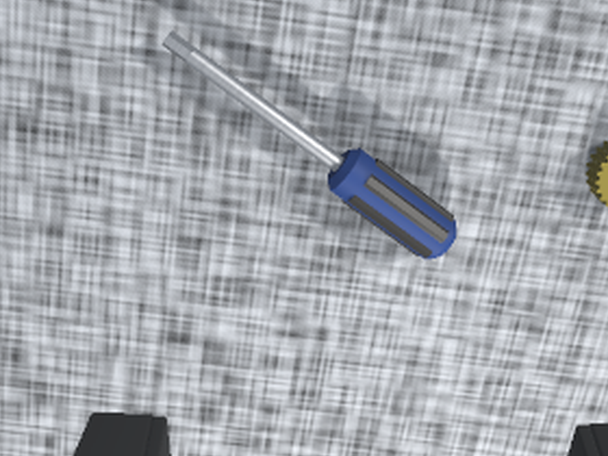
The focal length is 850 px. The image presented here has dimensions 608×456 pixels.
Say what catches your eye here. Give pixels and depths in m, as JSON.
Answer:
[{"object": "screwdriver", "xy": [346, 168], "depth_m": 0.310}]

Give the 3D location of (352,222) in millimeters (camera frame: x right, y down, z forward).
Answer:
(19, -2, 336)

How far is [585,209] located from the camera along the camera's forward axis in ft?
1.104

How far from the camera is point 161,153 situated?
1.066ft

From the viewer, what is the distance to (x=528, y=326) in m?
0.354

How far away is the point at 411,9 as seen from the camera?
0.308 meters

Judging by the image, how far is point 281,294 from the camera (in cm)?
34.7

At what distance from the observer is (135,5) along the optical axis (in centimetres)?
30.6

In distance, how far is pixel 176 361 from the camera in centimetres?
35.7

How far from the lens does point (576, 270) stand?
346mm
